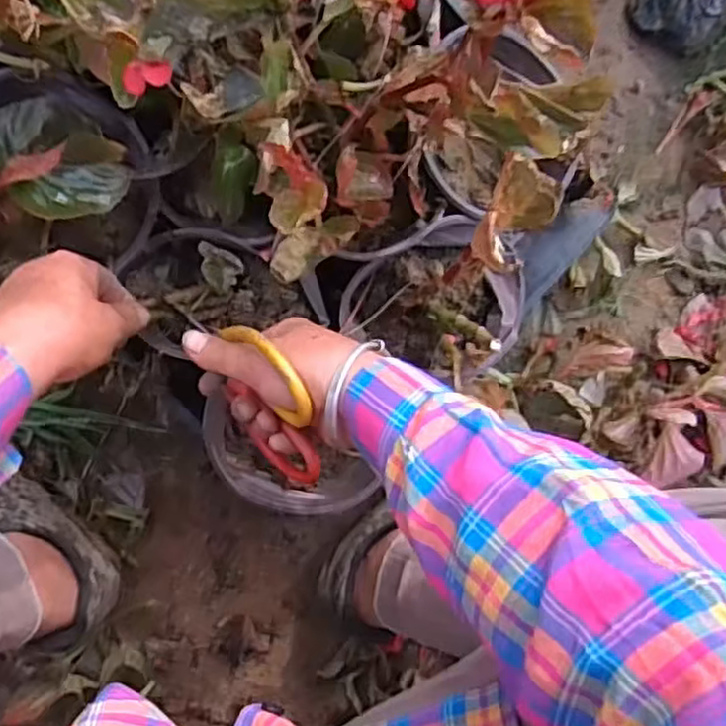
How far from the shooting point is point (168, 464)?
0.621m

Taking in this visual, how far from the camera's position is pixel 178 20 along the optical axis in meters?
0.346

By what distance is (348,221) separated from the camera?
0.445 m

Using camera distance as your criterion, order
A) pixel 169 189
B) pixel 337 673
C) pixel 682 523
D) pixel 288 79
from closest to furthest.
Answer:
pixel 682 523 < pixel 288 79 < pixel 169 189 < pixel 337 673

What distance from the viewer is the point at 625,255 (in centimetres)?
71.9

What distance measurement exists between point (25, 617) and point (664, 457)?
0.570 metres

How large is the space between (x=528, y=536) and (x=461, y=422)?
65mm

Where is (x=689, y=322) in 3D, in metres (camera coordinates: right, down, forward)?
(0.321, -0.038, 0.734)

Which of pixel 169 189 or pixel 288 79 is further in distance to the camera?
pixel 169 189

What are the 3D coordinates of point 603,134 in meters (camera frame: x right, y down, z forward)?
(0.240, -0.228, 0.753)

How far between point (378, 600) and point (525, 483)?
0.321 metres

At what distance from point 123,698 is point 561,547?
0.723 ft

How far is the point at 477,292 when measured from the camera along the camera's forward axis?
59.4 centimetres

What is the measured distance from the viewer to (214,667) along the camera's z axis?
0.622 metres

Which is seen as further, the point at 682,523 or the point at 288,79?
the point at 288,79

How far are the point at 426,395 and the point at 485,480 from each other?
60 mm

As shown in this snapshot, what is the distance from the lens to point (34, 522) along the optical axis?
1.682 feet

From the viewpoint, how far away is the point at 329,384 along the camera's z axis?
1.214 feet

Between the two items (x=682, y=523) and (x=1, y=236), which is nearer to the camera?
(x=682, y=523)

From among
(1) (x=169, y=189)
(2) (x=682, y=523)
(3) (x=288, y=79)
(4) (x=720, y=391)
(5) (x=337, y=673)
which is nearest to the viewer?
(2) (x=682, y=523)

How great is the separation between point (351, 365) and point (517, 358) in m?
0.368

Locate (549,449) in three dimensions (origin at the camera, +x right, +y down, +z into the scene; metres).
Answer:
(0.077, 0.037, 0.304)

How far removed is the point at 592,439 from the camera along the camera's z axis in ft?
2.222
